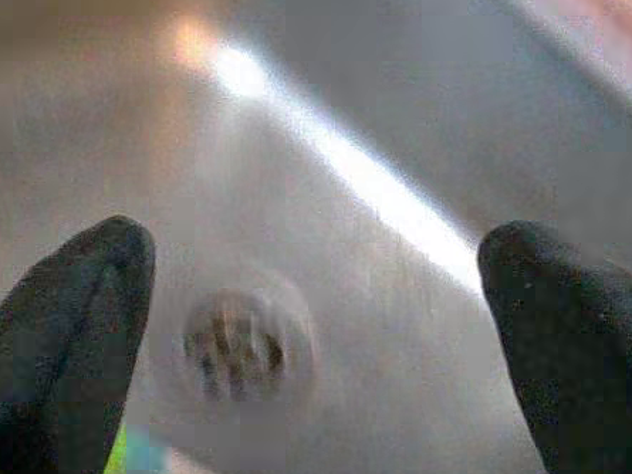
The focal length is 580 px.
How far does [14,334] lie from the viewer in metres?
0.063

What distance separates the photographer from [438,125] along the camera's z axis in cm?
30.8

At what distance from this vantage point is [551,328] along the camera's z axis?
81 mm

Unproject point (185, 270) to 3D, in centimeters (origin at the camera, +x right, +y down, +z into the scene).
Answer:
(-6.6, 1.7, 28.2)

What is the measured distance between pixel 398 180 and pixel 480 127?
0.063 m

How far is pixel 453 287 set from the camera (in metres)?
0.334

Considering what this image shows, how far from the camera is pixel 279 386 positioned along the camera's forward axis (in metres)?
0.271

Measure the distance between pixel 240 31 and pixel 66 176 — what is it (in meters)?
0.136

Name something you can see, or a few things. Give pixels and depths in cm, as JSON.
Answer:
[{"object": "round drain", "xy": [239, 342], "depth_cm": 27.6}]

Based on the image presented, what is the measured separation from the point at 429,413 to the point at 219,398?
4.25 inches

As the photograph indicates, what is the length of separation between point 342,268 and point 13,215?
0.560 ft

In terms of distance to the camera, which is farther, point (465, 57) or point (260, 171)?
point (260, 171)

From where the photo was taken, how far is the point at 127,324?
8.6cm

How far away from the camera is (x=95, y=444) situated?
2.87 inches

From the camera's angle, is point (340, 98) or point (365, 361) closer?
point (365, 361)

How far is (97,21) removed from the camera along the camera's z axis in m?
0.302

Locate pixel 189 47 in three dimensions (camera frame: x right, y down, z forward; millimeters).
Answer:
(-77, -115, 337)

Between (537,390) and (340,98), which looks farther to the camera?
(340,98)
